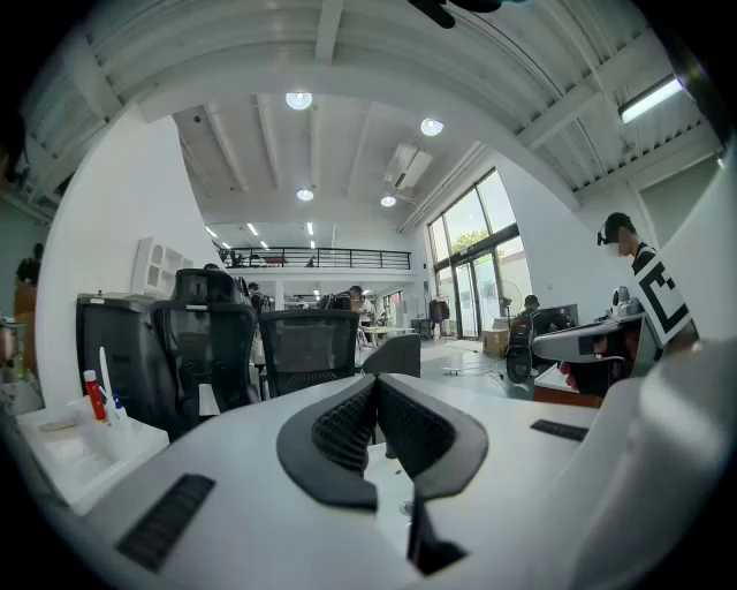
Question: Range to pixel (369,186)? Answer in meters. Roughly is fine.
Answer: 5.2

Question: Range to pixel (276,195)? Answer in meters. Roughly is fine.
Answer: 4.8

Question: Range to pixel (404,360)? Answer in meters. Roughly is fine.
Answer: 1.0

